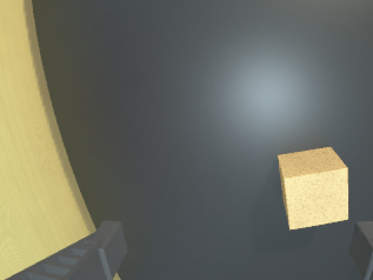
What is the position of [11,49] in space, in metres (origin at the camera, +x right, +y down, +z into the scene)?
(-0.364, -0.183, 0.505)

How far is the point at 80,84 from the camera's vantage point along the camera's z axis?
18.64 inches

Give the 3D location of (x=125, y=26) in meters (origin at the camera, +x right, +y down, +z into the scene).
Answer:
(-0.100, -0.177, 0.429)

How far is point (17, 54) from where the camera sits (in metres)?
0.522

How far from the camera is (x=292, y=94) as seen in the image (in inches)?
16.10

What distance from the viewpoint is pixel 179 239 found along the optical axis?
1.730 feet

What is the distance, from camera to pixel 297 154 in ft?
1.387

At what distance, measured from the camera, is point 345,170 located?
337mm

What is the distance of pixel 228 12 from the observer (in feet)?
1.288

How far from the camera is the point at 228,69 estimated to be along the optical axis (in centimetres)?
41.8

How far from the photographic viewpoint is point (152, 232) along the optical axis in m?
0.535
